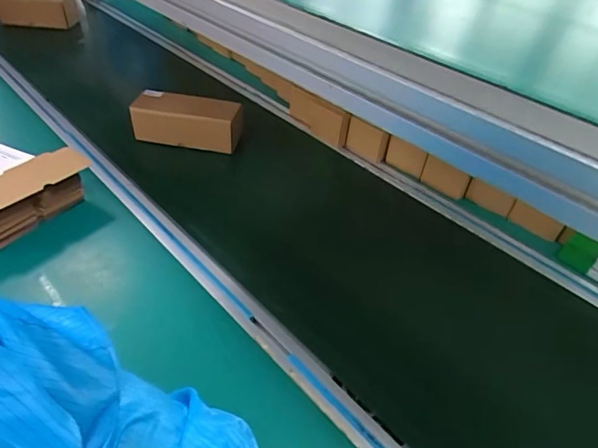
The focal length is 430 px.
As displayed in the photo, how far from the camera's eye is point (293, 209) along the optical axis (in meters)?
0.994

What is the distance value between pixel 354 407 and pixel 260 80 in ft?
3.006

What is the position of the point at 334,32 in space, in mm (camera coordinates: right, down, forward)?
(28, -153, 347)

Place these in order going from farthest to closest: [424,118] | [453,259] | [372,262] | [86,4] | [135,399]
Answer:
[86,4]
[372,262]
[453,259]
[135,399]
[424,118]

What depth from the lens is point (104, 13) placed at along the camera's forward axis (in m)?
1.611

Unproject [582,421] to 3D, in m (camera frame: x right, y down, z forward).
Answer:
(0.509, 0.356, 0.793)

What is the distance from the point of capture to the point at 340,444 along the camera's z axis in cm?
52.4

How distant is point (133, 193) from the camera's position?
825 millimetres

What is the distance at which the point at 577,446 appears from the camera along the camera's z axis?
80.3cm

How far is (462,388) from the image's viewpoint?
924 millimetres

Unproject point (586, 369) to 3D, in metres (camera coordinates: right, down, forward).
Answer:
(0.501, 0.255, 0.773)

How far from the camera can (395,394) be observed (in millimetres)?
980

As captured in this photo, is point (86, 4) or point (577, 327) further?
point (86, 4)

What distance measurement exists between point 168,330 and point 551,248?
682 mm

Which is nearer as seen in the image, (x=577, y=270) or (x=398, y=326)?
(x=577, y=270)

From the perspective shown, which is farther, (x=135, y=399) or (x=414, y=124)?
(x=135, y=399)

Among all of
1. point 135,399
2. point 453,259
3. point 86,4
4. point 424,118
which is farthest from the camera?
point 86,4

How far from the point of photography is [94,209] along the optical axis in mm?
787

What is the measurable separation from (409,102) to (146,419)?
1.073 ft

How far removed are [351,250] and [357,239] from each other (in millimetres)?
32

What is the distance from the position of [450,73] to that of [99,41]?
1779mm

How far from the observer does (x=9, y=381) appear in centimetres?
21.3

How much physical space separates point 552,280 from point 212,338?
0.574m
